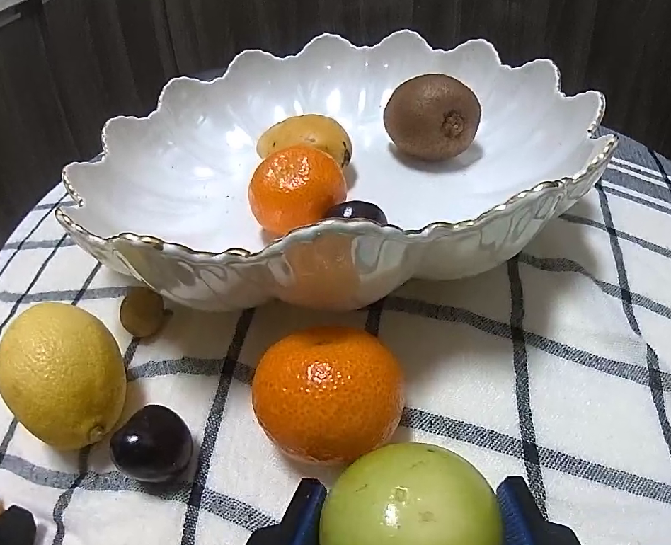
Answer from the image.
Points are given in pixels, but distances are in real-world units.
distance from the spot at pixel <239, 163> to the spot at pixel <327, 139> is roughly 9.0 cm
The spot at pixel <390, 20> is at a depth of 67.5 cm.
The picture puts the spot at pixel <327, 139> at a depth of 23.1 cm.
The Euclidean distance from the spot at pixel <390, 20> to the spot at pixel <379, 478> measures 76.9 cm.
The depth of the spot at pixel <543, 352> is 15.8 cm.
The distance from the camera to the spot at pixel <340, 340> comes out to 13.0 cm.
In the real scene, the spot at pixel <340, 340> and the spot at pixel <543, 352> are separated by 8.6 cm, point to point.
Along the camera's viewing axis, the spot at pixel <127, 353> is 18.9 cm out.
